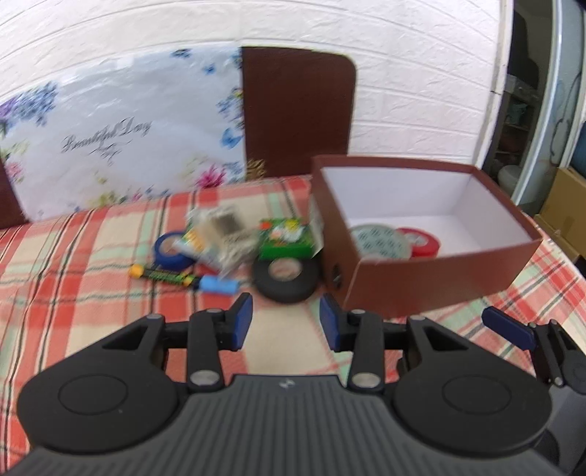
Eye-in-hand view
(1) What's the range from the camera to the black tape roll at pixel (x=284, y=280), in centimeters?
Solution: 29.0 cm
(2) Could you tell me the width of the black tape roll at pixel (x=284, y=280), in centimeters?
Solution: 7.1 cm
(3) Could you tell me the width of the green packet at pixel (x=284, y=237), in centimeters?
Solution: 6.2 cm
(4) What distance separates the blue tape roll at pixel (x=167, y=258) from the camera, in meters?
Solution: 0.302 m
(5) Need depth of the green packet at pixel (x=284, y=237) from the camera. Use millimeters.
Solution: 315 mm
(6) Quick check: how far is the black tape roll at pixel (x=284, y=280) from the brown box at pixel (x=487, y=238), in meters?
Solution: 0.321 m
